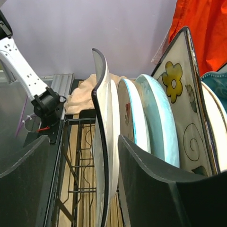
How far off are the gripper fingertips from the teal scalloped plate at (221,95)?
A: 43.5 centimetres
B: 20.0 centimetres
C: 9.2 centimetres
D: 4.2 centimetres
B: 20.0 centimetres
